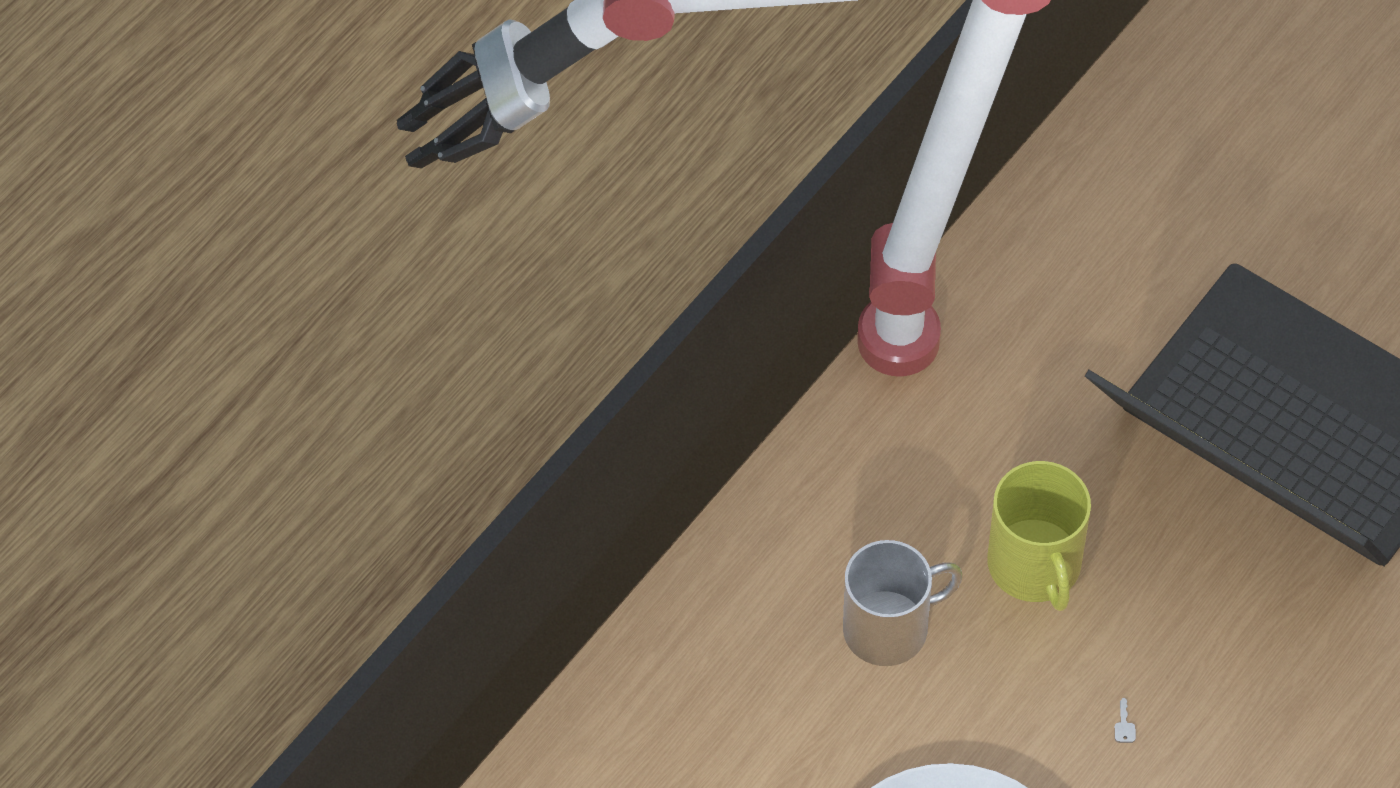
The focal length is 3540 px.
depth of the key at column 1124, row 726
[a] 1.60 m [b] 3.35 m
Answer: [b]
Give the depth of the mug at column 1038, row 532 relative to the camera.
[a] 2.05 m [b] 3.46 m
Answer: [b]
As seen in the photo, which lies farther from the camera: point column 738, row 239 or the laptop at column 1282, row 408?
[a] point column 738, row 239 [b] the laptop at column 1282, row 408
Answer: [a]
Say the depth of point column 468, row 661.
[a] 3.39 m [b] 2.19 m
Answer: [a]
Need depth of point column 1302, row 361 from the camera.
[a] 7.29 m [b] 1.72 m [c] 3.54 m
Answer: [c]
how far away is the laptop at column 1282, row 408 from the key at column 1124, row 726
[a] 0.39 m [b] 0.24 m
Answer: [a]
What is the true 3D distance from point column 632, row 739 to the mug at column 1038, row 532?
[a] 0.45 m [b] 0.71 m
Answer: [a]
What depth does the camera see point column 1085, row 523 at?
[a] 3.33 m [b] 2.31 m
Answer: [a]
